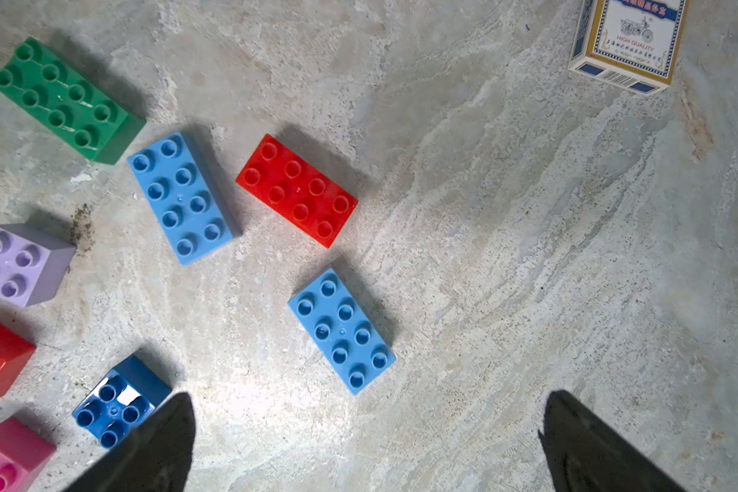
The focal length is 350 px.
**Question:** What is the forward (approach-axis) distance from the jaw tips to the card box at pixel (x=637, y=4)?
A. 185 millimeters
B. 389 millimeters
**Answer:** A.

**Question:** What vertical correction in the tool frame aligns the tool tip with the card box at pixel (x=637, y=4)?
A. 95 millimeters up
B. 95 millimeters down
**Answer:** A.

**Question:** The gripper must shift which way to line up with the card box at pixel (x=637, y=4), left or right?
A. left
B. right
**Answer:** B.

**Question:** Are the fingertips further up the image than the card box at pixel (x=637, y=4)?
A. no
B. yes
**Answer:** A.

